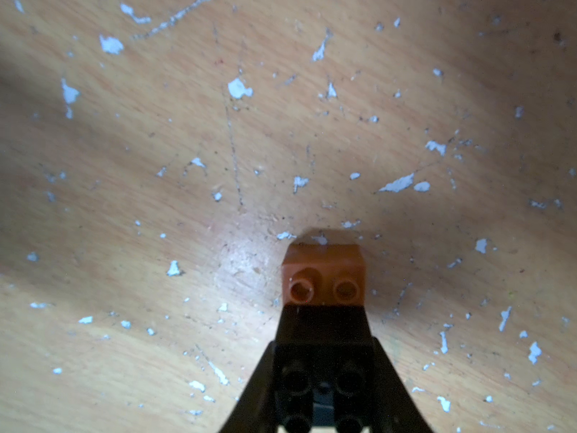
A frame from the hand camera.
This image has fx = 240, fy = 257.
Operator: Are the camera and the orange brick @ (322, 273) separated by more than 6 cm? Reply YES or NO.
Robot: YES.
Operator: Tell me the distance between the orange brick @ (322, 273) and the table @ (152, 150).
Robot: 8.4 cm.
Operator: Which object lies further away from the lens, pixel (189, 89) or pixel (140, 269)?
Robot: Pixel (140, 269).
